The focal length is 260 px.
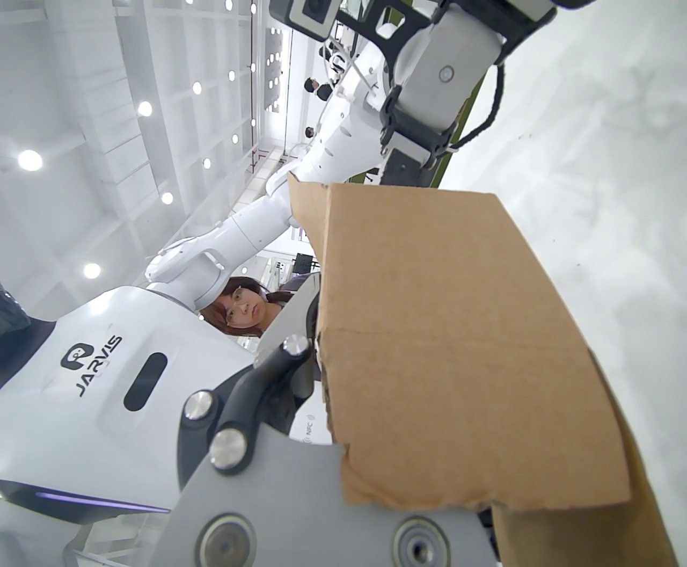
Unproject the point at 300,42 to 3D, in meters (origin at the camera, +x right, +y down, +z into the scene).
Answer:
(-0.829, -5.219, 5.626)

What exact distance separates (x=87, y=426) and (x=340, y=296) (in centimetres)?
34.4

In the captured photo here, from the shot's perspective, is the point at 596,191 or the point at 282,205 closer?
the point at 596,191

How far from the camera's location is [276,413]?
7.1 centimetres

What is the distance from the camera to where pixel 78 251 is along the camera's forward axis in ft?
12.385

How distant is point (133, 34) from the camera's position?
361.0 centimetres

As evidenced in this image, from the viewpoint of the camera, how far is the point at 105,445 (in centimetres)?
24.5

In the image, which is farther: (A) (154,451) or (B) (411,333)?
(A) (154,451)

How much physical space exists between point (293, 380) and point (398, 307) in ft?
0.128

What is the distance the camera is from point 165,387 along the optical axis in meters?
0.304

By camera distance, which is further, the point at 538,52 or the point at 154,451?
the point at 538,52

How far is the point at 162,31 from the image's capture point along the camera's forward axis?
394.7 cm

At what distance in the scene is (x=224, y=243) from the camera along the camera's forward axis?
47.7cm

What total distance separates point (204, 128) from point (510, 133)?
21.382ft

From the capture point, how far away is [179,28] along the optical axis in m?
4.184

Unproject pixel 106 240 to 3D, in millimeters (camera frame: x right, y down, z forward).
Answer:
(-3864, -476, 4102)

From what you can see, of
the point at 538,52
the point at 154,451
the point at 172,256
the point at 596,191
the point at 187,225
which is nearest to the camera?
the point at 596,191

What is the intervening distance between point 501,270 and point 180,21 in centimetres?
661.7

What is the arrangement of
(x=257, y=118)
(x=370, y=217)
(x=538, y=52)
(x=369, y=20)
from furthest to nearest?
(x=257, y=118)
(x=538, y=52)
(x=369, y=20)
(x=370, y=217)

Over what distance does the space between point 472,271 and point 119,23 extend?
6.094m

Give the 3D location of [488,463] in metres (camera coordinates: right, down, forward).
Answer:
(0.032, 0.041, 0.050)

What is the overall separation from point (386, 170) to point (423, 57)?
65 millimetres

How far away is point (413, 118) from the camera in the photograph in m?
0.157
